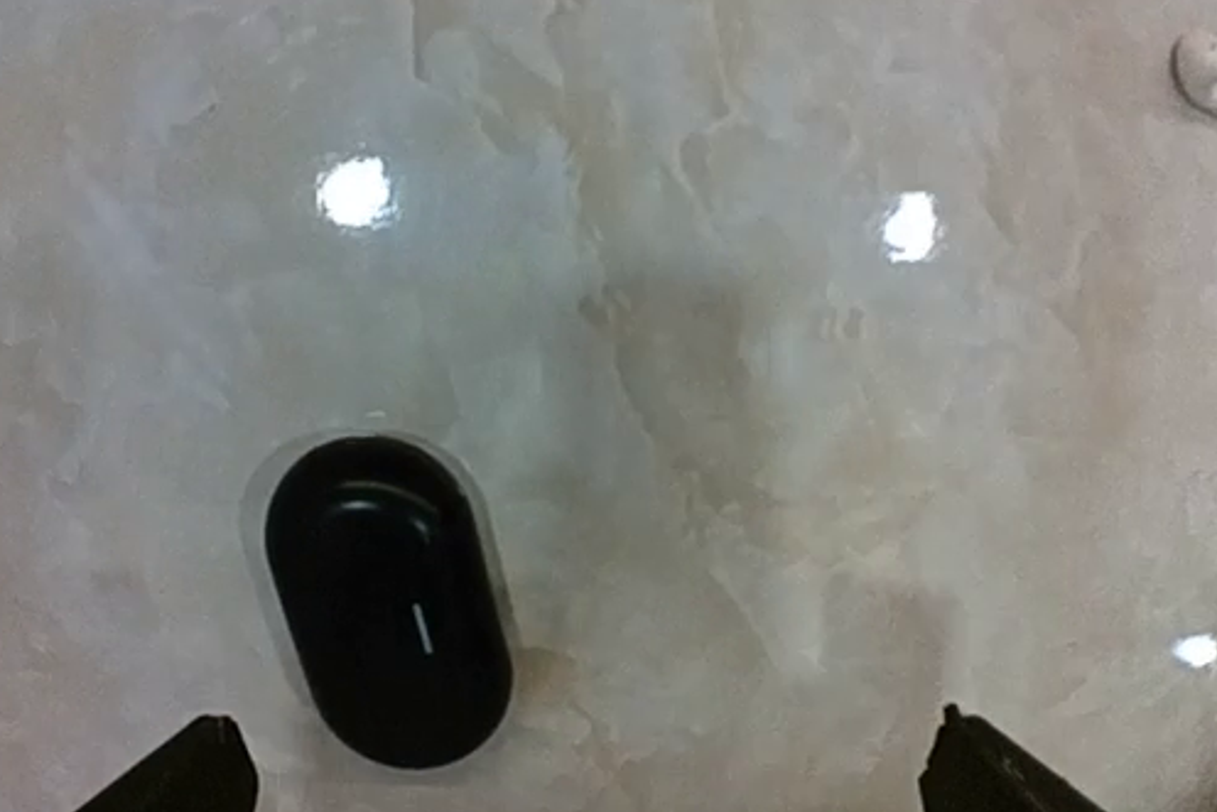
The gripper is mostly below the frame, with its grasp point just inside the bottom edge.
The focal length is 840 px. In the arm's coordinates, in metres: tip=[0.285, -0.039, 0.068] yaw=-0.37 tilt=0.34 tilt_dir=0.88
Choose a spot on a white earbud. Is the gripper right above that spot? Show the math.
White earbud: at (1198, 62)
Spot straight below the gripper: (546, 568)
Offset right in the picture ≈ 0.169 m
Offset up in the picture ≈ 0.118 m
Picture right, in the arm's axes = (cos(yaw), sin(yaw)) = (cos(-0.37), sin(-0.37)) = (0.932, -0.362)
Picture up, in the arm's axes = (-sin(yaw), cos(yaw)) = (0.362, 0.932)
Move = offset right * picture right + offset up * picture up = 0.169 * (0.932, -0.362) + 0.118 * (0.362, 0.932) = (0.200, 0.049) m
Goal = tip + move = (0.285, -0.039) + (0.200, 0.049) = (0.485, 0.010) m
Length of the move = sqrt(0.200^2 + 0.049^2) = 0.206 m
Lined up (within 0.02 m)? 0.206 >= 0.02, so no
